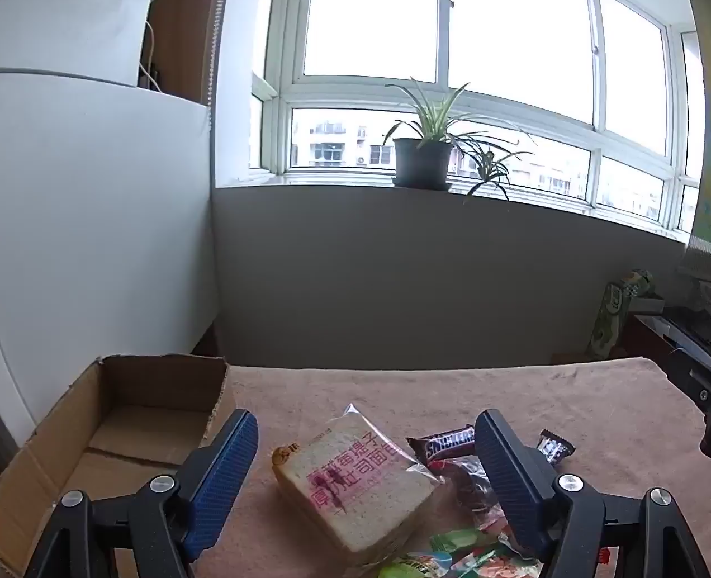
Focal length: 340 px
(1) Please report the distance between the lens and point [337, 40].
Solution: 125.7 cm
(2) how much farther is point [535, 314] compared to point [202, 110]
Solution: 24.5 cm
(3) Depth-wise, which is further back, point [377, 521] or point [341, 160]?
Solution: point [341, 160]
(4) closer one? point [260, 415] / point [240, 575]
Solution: point [240, 575]
